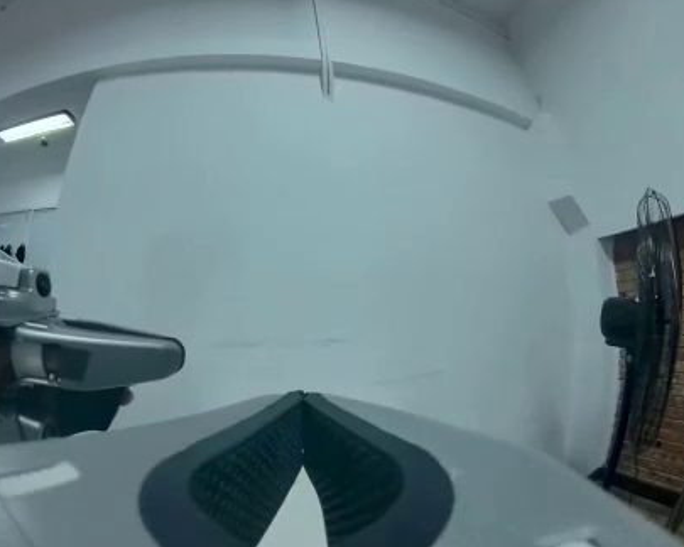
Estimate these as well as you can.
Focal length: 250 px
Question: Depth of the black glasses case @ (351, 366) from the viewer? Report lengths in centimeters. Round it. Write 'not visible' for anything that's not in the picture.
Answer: not visible

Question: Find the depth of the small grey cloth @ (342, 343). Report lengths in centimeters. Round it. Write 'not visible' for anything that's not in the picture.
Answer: not visible

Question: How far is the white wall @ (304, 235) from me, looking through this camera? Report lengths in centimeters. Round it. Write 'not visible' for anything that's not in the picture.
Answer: 78cm

